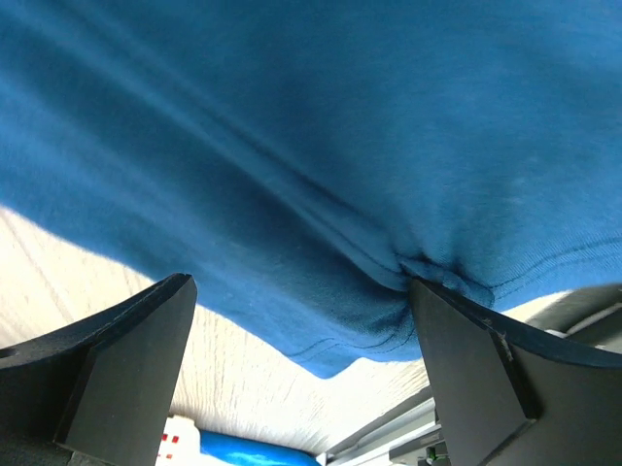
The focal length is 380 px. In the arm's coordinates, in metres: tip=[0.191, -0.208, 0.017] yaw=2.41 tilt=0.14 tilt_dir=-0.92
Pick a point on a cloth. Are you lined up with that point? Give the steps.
Cloth: pixel (307, 155)
Where the gripper would land: (303, 281)
Gap right in the picture ≈ 0.001 m
Gap up in the picture ≈ 0.054 m
Picture right, in the arm's axes = (cos(yaw), sin(yaw)) = (cos(2.41), sin(2.41)) = (-0.744, 0.668)
Picture up, in the arm's axes = (-sin(yaw), cos(yaw)) = (-0.668, -0.744)
Move = gap right · picture right + gap up · picture up = 0.001 · (-0.744, 0.668) + 0.054 · (-0.668, -0.744) = (-0.037, -0.040) m
Goal = tip + move = (0.191, -0.208) + (-0.037, -0.040) = (0.154, -0.248) m
Distance to move = √((-0.037)² + (-0.040)²) = 0.054 m
Lined up (within 0.02 m)? 0.054 ≥ 0.02, so no
